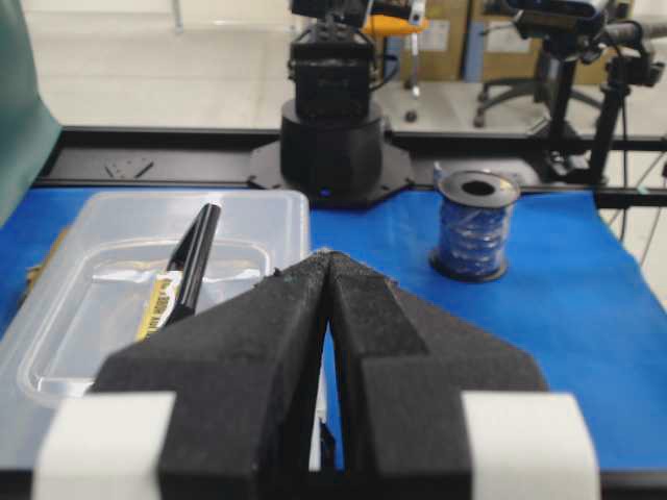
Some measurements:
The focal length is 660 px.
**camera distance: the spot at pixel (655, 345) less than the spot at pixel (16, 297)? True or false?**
true

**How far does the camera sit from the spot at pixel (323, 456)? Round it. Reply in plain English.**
The spot at pixel (323, 456) appears at a camera distance of 0.44 meters.

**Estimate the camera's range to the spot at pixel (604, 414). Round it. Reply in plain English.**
The spot at pixel (604, 414) has a depth from the camera of 0.09 meters.

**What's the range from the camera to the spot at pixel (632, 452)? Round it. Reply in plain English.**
The spot at pixel (632, 452) appears at a camera distance of 0.09 meters.

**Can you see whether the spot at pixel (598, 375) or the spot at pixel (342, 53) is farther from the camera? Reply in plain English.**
Depth comparison of the spot at pixel (598, 375) and the spot at pixel (342, 53): the farther is the spot at pixel (342, 53).

